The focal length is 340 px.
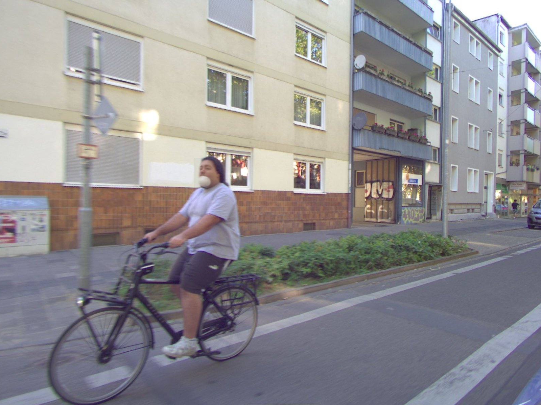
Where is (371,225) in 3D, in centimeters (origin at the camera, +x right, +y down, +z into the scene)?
(511, 113, 1666)

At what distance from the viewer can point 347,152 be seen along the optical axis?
52.2 ft

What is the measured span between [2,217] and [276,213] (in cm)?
827

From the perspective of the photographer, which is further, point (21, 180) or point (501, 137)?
point (501, 137)

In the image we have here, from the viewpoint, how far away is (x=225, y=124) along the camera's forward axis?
463 inches

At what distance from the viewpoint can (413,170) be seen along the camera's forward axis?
21.4m

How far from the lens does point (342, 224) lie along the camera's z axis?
1576cm

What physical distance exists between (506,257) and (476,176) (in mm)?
20022

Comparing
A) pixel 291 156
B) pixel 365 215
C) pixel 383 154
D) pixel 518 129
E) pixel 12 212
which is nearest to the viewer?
pixel 12 212

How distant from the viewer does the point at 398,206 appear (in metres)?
19.1

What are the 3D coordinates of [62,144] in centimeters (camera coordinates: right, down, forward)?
(-531, -144, 881)

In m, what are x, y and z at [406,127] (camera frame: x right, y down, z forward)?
(8.72, -4.59, 21.01)

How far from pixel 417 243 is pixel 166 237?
7.68 metres

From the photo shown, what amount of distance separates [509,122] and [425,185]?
17114mm

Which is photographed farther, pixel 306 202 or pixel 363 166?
pixel 363 166

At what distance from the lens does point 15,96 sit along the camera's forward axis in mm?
8212

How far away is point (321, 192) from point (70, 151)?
9.52 meters

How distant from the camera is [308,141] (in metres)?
14.3

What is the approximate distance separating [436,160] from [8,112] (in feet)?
72.3

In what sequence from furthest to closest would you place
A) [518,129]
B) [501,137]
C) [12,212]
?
[518,129] → [501,137] → [12,212]

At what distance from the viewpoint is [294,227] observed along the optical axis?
45.6 feet

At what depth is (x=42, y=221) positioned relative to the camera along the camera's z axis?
827cm

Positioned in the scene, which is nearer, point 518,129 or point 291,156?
point 291,156
